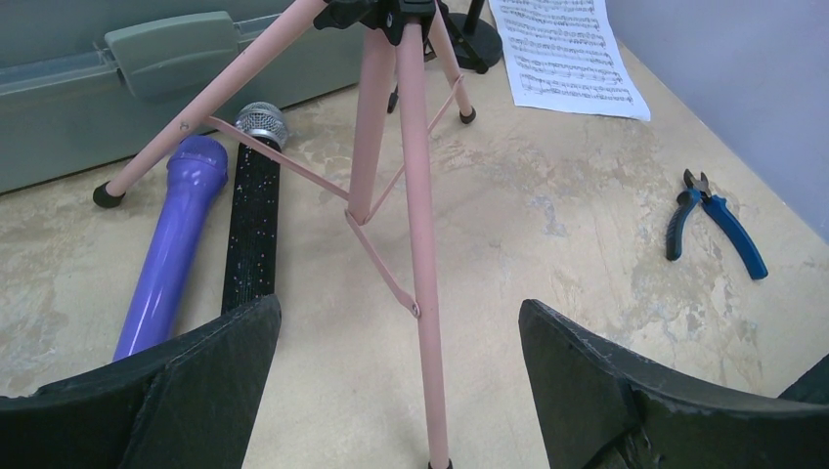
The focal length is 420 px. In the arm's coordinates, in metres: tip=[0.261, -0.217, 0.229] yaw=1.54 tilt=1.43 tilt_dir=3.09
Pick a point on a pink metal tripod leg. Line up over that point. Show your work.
Pink metal tripod leg: pixel (410, 49)
Where the gripper would land: (357, 422)
Offset right in the image ~ -0.002 m
Offset up in the image ~ 0.120 m
Image right, in the arm's axes = (cos(yaw), sin(yaw)) = (cos(1.54), sin(1.54)) = (0.031, 1.000)
Image up, in the arm's axes = (-sin(yaw), cos(yaw)) = (-1.000, 0.031)
Move = offset right * image right + offset up * image up = -0.002 * (0.031, 1.000) + 0.120 * (-1.000, 0.031) = (-0.120, 0.002) m
Goal = tip + move = (0.261, -0.217) + (-0.120, 0.002) = (0.141, -0.215) m
Distance to move = sqrt((-0.120)**2 + 0.002**2) = 0.120 m
Lined up to begin with (within 0.02 m)? 0.120 >= 0.02, so no
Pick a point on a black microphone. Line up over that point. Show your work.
Black microphone: pixel (260, 121)
Where the gripper would land: (357, 422)
Offset right in the image ~ -0.117 m
Offset up in the image ~ 0.250 m
Image right, in the arm's axes = (cos(yaw), sin(yaw)) = (cos(1.54), sin(1.54)) = (0.031, 1.000)
Image up, in the arm's axes = (-sin(yaw), cos(yaw)) = (-1.000, 0.031)
Move = offset right * image right + offset up * image up = -0.117 * (0.031, 1.000) + 0.250 * (-1.000, 0.031) = (-0.254, -0.109) m
Goal = tip + move = (0.261, -0.217) + (-0.254, -0.109) = (0.007, -0.326) m
Distance to move = sqrt((-0.254)**2 + (-0.109)**2) = 0.276 m
Lined up to begin with (within 0.02 m)? 0.276 >= 0.02, so no
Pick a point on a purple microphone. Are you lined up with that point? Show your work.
Purple microphone: pixel (196, 165)
Where the gripper would land: (357, 422)
Offset right in the image ~ -0.158 m
Offset up in the image ~ 0.191 m
Image right, in the arm's axes = (cos(yaw), sin(yaw)) = (cos(1.54), sin(1.54)) = (0.031, 1.000)
Image up, in the arm's axes = (-sin(yaw), cos(yaw)) = (-1.000, 0.031)
Move = offset right * image right + offset up * image up = -0.158 * (0.031, 1.000) + 0.191 * (-1.000, 0.031) = (-0.196, -0.152) m
Goal = tip + move = (0.261, -0.217) + (-0.196, -0.152) = (0.065, -0.369) m
Distance to move = sqrt((-0.196)**2 + (-0.152)**2) = 0.248 m
Lined up (within 0.02 m)? 0.248 >= 0.02, so no
